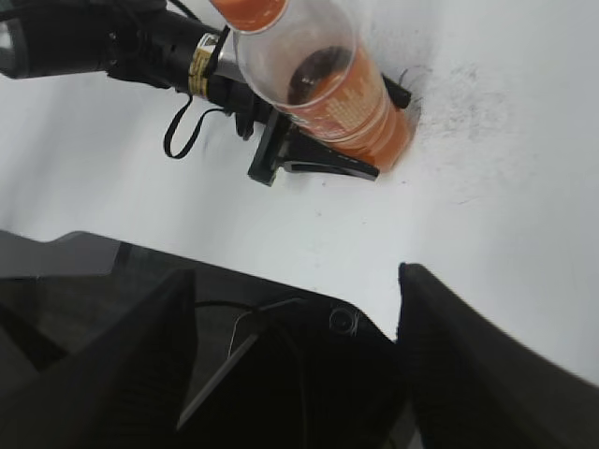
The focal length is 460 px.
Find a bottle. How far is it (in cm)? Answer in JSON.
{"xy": [304, 60], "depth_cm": 20.4}
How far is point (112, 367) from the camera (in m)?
0.076
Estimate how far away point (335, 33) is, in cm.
20.7
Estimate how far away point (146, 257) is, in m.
1.471
